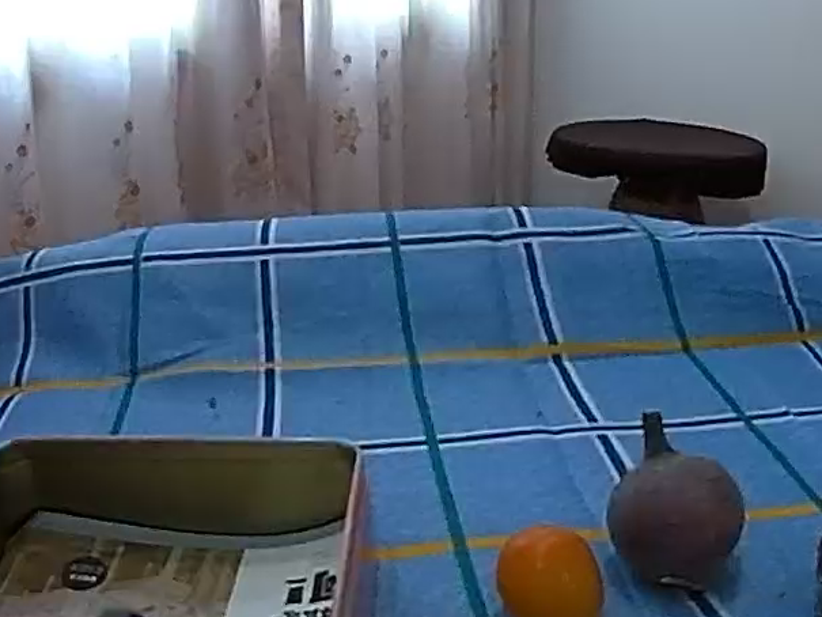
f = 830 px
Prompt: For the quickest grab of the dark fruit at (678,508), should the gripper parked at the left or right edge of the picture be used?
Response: right

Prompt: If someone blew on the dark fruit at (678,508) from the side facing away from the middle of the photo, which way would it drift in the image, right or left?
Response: left

